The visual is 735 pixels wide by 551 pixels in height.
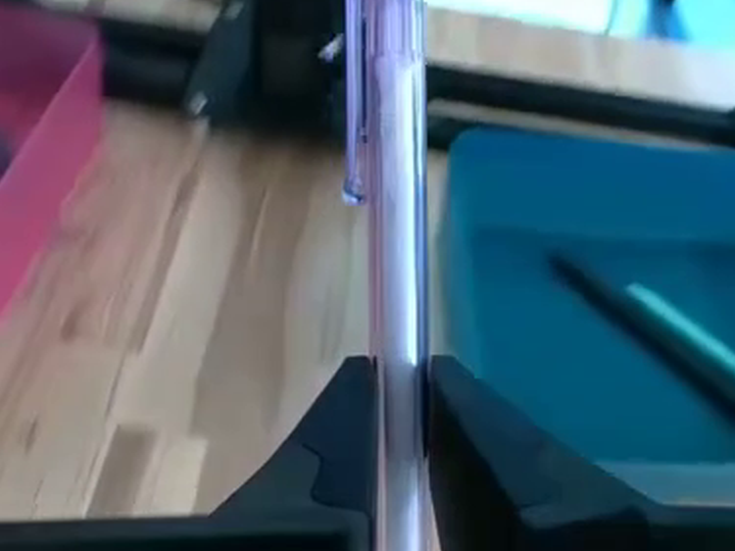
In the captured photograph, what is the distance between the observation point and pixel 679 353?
14.19 inches

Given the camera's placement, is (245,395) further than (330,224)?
No

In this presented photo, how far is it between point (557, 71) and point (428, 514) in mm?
477

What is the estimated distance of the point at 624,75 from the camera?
520 mm

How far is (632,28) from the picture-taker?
7.396 ft

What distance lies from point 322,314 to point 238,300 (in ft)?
0.153

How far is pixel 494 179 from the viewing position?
373mm

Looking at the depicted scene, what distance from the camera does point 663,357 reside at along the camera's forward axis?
14.27 inches

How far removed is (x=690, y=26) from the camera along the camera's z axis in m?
2.324

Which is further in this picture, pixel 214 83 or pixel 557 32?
pixel 557 32

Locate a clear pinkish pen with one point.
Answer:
(389, 157)

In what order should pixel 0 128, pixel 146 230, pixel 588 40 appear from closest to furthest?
1. pixel 146 230
2. pixel 0 128
3. pixel 588 40

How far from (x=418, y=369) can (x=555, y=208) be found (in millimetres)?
319

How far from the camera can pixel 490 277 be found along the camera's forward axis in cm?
38.1

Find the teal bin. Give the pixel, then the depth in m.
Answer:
[686, 259], 0.408 m

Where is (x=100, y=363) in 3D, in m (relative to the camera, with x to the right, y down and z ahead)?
(-0.134, 0.044, 0.314)

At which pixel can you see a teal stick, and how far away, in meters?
(720, 353), 0.356 meters

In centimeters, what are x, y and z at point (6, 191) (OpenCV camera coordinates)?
(-17.1, -4.0, 29.4)

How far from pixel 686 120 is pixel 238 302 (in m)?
0.353

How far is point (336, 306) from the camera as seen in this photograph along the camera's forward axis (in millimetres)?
354
